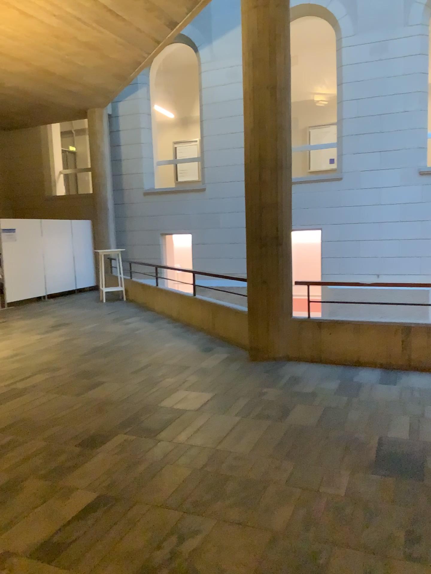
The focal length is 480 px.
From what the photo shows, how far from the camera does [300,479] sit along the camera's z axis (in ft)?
9.57

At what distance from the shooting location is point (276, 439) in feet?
11.4

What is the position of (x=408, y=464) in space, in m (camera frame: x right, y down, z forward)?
(1.24, 1.18, 3.06)

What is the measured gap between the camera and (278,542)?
236 cm

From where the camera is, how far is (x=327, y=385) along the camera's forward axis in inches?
183

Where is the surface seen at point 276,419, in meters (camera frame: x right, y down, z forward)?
(0.50, 1.12, 3.85)

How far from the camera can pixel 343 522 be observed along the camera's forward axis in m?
2.49

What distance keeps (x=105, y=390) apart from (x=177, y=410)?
3.05 feet

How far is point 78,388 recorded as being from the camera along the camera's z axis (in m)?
4.74

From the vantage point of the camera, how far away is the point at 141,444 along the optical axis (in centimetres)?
348

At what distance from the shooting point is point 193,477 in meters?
2.98

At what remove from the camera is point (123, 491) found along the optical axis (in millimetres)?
2854

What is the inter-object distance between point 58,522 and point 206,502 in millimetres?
807

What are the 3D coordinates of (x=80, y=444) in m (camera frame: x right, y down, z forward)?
(-0.98, 1.20, 3.51)
